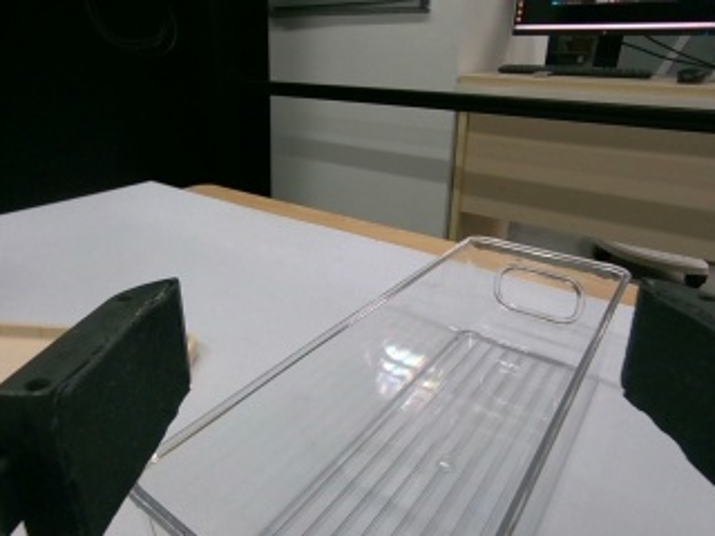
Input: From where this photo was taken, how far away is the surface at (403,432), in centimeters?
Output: 25.3 centimeters.
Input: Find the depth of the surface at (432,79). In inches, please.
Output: 57.0 inches.
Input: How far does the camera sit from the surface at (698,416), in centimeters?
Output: 7.5 centimeters.
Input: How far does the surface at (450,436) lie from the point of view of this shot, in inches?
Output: 9.8 inches.
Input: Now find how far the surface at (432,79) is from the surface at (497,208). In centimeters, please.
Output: 44.4 centimeters.
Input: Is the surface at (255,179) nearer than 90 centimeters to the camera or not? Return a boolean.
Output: False
